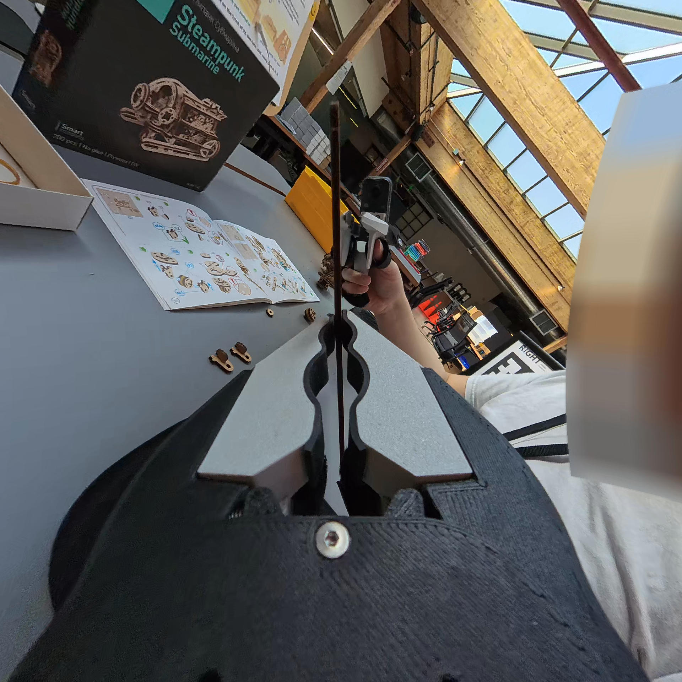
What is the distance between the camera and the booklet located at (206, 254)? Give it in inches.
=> 12 in
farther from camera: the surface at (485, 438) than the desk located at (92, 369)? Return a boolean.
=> false
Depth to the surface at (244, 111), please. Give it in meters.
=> 0.34 m
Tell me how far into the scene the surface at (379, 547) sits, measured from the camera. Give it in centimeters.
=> 5 cm
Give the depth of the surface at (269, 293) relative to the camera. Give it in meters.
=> 0.37 m
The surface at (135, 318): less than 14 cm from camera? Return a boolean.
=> false
